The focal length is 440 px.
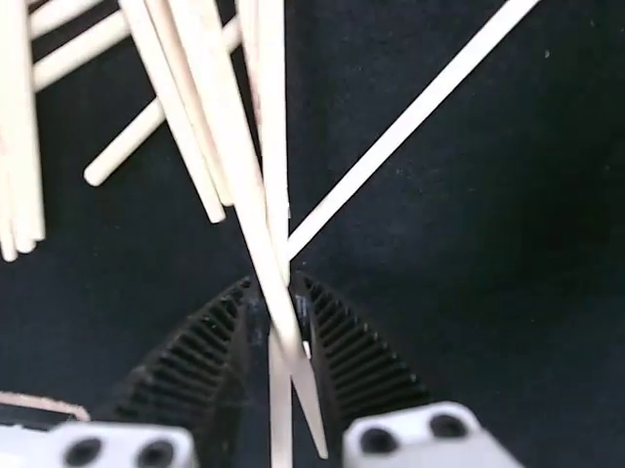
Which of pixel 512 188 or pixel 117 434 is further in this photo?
pixel 512 188

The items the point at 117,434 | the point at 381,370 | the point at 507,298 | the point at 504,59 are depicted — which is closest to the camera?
the point at 117,434

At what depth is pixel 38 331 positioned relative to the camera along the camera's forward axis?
0.552ft

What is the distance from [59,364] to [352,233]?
127mm

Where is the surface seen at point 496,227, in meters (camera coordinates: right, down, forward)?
(0.064, 0.000, 0.151)

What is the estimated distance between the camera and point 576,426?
19.6cm

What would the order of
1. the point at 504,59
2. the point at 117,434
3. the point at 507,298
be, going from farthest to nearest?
1. the point at 507,298
2. the point at 504,59
3. the point at 117,434

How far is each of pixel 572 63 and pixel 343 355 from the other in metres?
0.106

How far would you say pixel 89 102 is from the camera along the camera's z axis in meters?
0.129

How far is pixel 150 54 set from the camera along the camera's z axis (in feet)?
0.395

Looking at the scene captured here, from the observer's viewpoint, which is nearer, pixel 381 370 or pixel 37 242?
pixel 381 370

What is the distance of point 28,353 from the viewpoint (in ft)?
0.568

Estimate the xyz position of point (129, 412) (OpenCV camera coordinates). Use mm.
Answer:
(-34, 35, 85)

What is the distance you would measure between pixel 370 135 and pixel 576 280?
0.095 meters

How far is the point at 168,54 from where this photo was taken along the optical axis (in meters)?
0.122

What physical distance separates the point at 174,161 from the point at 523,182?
0.112 meters

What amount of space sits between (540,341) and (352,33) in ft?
0.444

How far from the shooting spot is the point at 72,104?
0.129m

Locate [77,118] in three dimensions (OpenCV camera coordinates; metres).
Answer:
(-0.068, -0.032, 0.131)

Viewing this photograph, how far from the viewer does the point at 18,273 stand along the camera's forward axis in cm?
15.7

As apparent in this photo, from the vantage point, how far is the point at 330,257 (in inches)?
6.12

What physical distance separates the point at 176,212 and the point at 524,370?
149 mm
